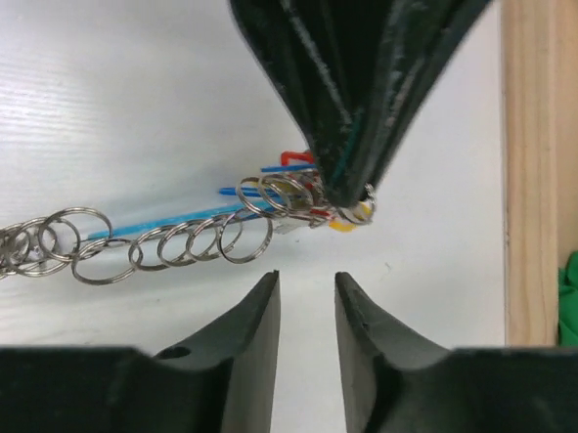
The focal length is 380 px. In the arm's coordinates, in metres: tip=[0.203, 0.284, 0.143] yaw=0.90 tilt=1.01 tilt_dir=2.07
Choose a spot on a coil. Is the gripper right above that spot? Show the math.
Coil: at (33, 253)
Spot straight below the gripper: (208, 261)
Error right in the image ≈ -0.096 m
Error up in the image ≈ 0.007 m
Image right, in the arm's axes = (cos(yaw), sin(yaw)) = (cos(0.90), sin(0.90)) = (0.622, 0.783)
Image up, in the arm's axes = (-sin(yaw), cos(yaw)) = (-0.783, 0.622)
Move = error right × image right + error up × image up = -0.096 × (0.622, 0.783) + 0.007 × (-0.783, 0.622) = (-0.065, -0.071) m
Goal = tip + move = (0.203, 0.284) + (-0.065, -0.071) = (0.138, 0.213) m
Distance to move = √((-0.065)² + (-0.071)²) = 0.096 m
Lined up (within 0.02 m)? 0.096 ≥ 0.02, so no
